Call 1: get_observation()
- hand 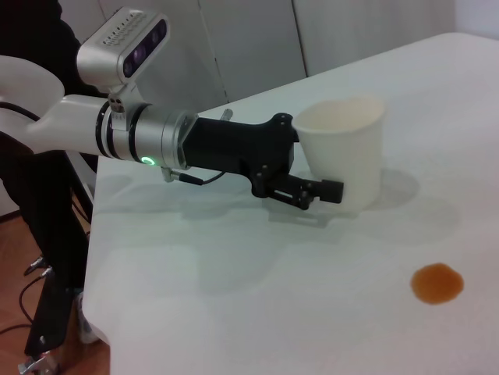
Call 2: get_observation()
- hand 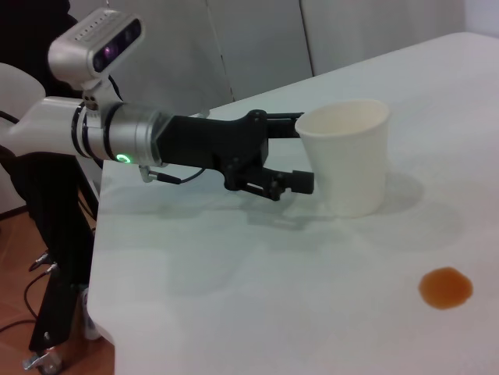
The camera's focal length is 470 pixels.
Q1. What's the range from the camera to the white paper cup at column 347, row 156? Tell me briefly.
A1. The white paper cup at column 347, row 156 lies at roughly 36.3 cm from the camera.

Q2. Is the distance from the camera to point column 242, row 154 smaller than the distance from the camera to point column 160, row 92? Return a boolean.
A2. true

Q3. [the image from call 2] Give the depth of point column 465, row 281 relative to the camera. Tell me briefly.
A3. The camera sees point column 465, row 281 at a depth of 31.2 cm.

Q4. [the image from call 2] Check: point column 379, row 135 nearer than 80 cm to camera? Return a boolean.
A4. true

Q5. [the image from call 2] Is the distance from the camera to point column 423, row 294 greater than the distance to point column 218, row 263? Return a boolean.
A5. false

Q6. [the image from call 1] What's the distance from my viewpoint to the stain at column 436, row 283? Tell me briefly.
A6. The estimated depth of the stain at column 436, row 283 from the camera is 31.5 cm.

